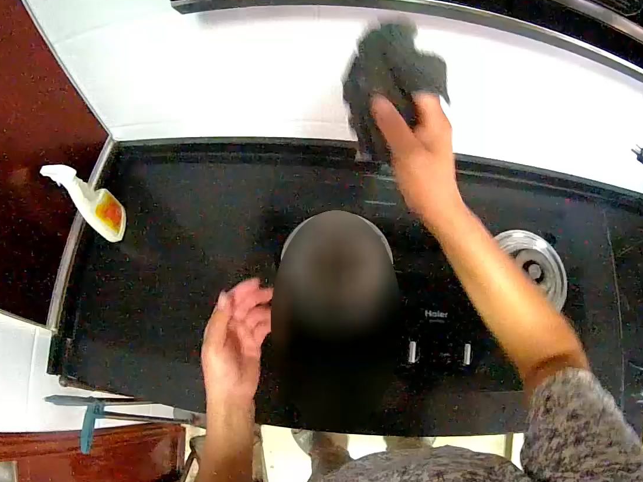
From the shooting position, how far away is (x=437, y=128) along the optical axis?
0.901ft

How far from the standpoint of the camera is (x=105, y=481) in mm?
692

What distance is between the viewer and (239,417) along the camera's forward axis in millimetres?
345

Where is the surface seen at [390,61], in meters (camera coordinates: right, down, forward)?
(0.055, -0.156, 0.278)

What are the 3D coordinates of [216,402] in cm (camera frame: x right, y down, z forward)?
(-11.5, 16.8, 34.3)

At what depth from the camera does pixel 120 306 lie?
0.726m

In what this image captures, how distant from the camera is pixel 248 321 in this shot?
423 mm

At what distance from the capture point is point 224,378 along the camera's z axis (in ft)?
1.136

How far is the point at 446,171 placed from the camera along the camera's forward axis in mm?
289

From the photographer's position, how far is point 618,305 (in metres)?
0.662

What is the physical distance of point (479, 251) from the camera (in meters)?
0.300

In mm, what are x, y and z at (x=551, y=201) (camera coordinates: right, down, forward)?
(576, -111, 773)
